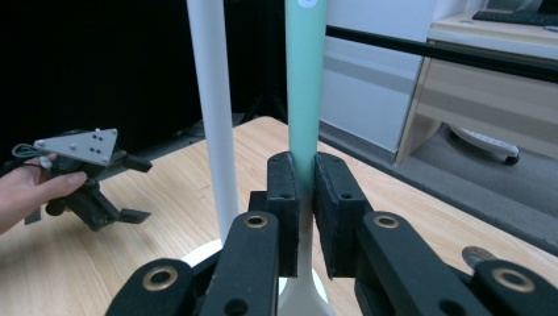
How far from the camera would you say the surface at (342, 95) is, in m? Round it. 1.7 m
Give me the range from the camera to the surface at (531, 24). I need it in m. Round it. 1.2 m
The surface at (166, 38) vs the surface at (495, 169): is the first one farther from the camera? Return a boolean. false
Is the distance from the camera to the surface at (236, 187) greater than the distance to the surface at (499, 183)? Return a boolean. false
Where along the depth axis is the surface at (237, 70), counting from the camera, in m? Round it. 1.8 m
